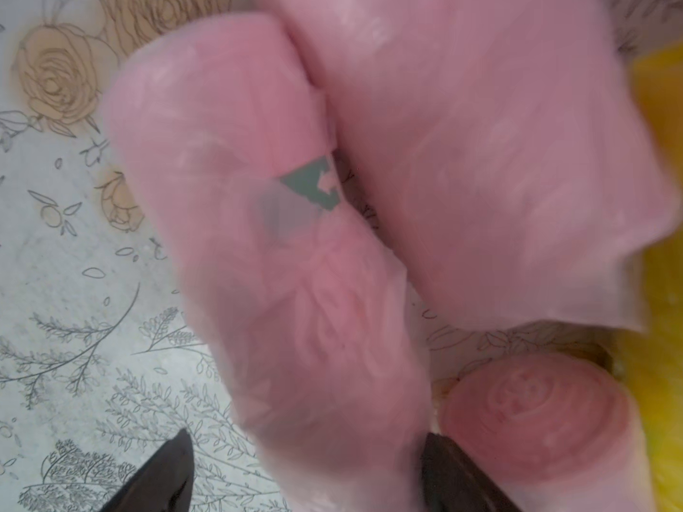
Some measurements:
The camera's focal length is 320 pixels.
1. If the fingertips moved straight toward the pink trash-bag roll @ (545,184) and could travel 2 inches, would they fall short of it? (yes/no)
Yes.
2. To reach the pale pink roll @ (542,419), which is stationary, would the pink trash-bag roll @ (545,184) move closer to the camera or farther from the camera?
farther
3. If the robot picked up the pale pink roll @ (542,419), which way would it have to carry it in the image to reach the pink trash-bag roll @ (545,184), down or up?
up
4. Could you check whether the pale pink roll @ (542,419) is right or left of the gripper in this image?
right
